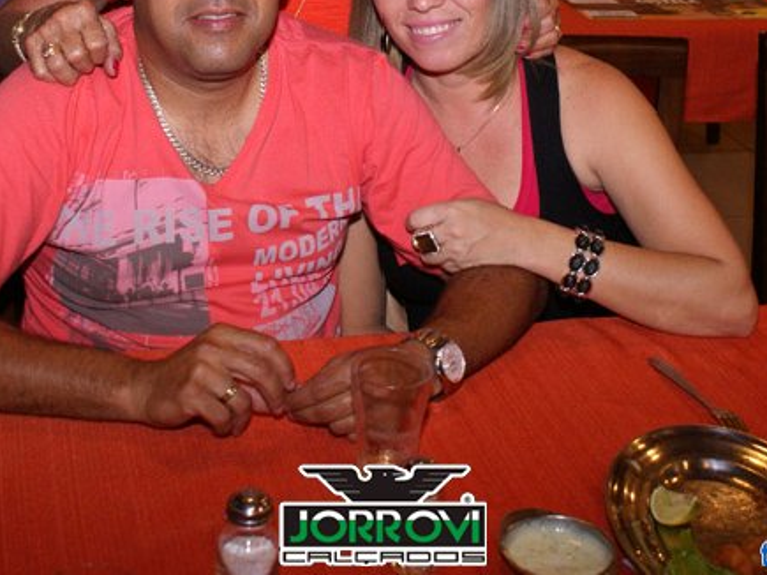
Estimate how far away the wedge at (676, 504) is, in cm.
118.6
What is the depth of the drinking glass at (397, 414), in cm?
125.8
